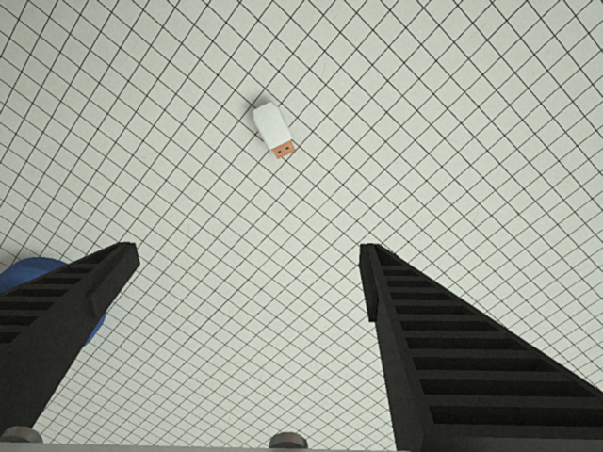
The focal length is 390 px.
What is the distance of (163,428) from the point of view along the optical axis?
0.418 m

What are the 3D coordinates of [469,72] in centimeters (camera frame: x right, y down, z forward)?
(10.8, -9.9, 25.2)

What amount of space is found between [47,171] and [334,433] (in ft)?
1.185

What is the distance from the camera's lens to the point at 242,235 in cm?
31.0

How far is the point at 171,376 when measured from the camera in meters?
0.382

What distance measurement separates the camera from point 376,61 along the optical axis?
9.87 inches

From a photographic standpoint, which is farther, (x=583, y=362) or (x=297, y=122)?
(x=583, y=362)

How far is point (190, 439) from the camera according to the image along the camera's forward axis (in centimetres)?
42.4

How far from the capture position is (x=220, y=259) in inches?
12.63

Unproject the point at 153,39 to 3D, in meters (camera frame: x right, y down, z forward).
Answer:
(-0.094, -0.119, 0.249)

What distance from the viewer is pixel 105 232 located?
0.313m

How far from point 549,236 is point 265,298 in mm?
231

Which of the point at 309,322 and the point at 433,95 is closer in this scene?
the point at 433,95

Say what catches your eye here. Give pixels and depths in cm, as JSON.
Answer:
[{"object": "plug", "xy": [273, 129], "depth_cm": 26.2}]

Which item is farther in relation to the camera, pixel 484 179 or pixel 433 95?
pixel 484 179

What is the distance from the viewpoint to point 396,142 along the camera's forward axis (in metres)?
0.273

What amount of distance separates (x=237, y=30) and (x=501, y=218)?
22.9cm
